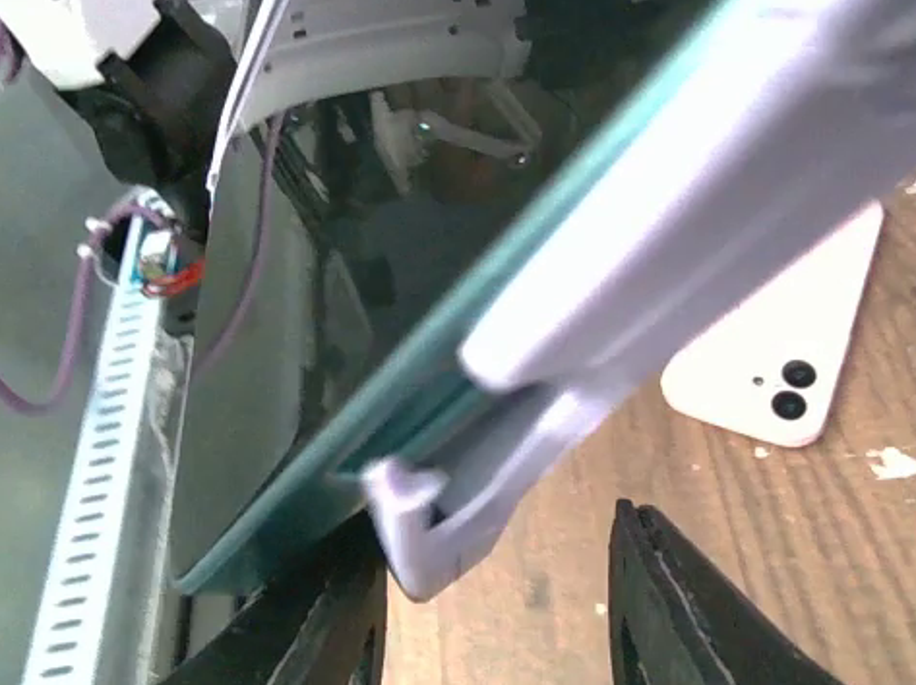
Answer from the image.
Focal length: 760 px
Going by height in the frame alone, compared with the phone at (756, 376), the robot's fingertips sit lower.
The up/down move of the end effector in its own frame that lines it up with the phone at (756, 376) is 12.2cm down.
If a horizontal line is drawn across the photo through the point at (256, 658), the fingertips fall above it.
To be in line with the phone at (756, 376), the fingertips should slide 12.3cm right.
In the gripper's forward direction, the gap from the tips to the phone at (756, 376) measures 23.5cm.
